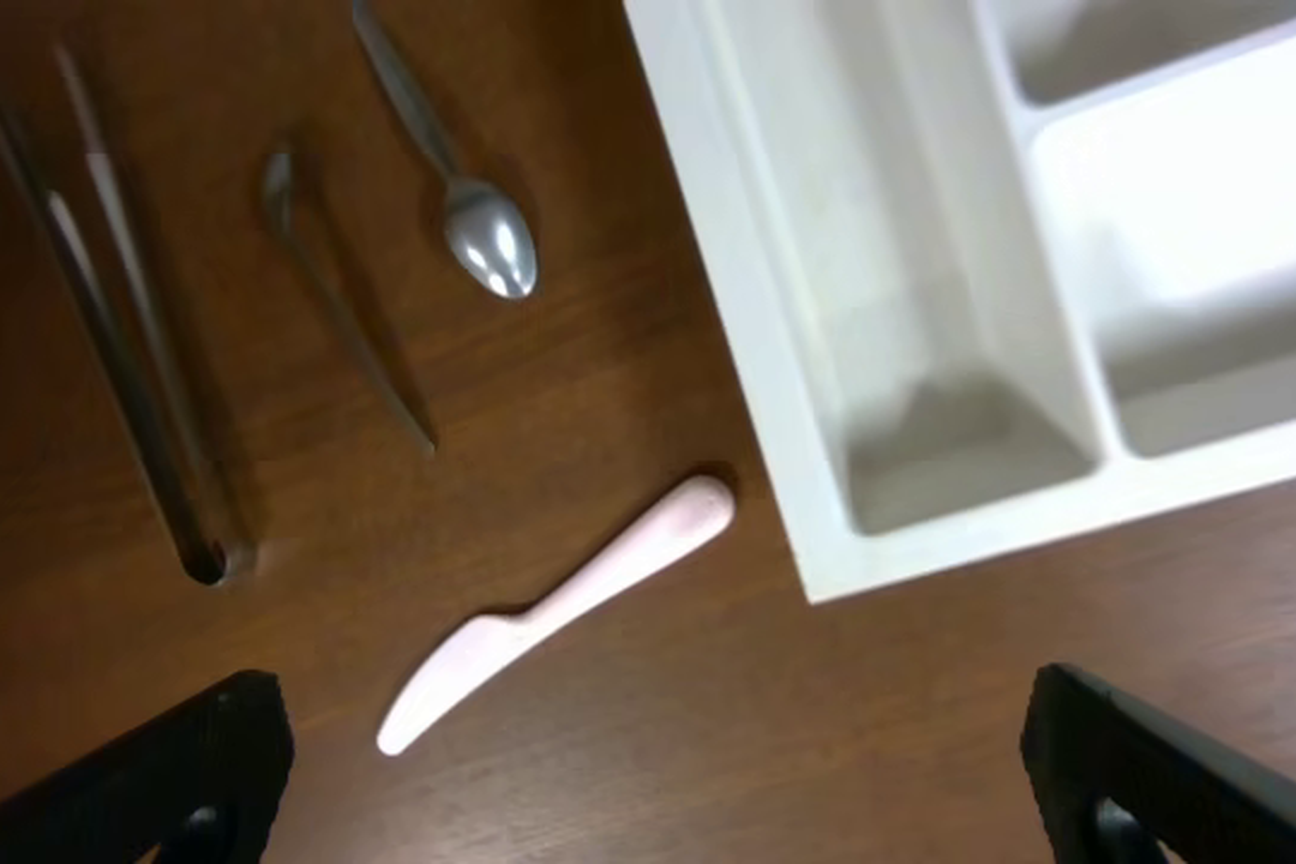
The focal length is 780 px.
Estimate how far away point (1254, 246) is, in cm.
24.7
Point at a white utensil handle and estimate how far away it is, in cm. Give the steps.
Position in the image: (690, 517)
Endpoints: (536, 631), (728, 487)
Span in pixels = sqrt((728 - 536)^2 + (631 - 487)^2) = 240 px
True span ≈ 9.2 cm
Depth = focal length * true span / span in pixels = 780 * 9.2 / 240 = 29.9 cm
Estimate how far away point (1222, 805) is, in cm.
6.3
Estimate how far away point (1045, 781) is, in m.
0.09
